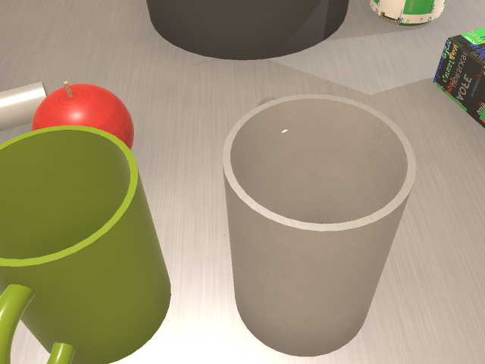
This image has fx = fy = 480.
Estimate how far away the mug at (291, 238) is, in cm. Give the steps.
Actual span ≈ 12.5 cm
Edge pixels: (257, 338), (342, 97)
Apparent span = √((342 − 257)² + (338 − 97)²) = 256 px
Distance = focal length × actual span ÷ apparent span = 480 × 12.5 ÷ 256 = 23.4 cm
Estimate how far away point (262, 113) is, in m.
0.201
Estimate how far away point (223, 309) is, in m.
0.255
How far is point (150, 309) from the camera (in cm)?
23.2
